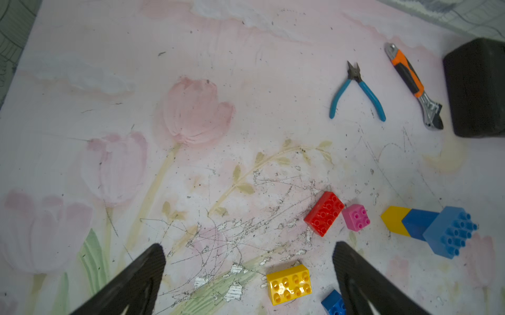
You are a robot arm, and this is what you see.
> remaining end effector advance to the red brick? Tell me briefly.
Close to 15.0 cm.
> Sideways adjustment for the red brick? Tell me briefly.
I'd say 12.0 cm to the right.
